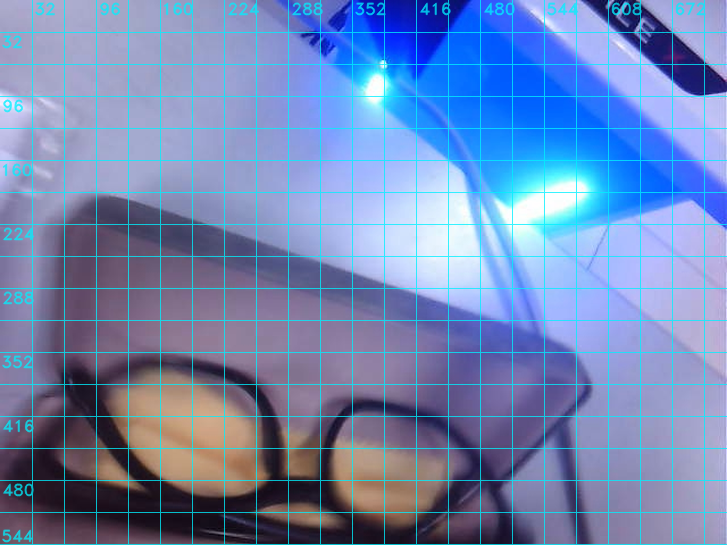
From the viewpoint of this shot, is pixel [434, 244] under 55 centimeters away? yes
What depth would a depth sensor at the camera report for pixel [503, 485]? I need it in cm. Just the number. 21.4
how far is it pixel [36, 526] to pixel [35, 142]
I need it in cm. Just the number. 12.9
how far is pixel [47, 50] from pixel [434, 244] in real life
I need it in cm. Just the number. 16.9
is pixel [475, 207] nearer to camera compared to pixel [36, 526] no
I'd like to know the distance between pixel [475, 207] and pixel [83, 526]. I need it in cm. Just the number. 19.5
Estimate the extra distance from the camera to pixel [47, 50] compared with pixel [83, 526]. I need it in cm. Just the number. 2.7
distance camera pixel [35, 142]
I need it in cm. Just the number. 18.4
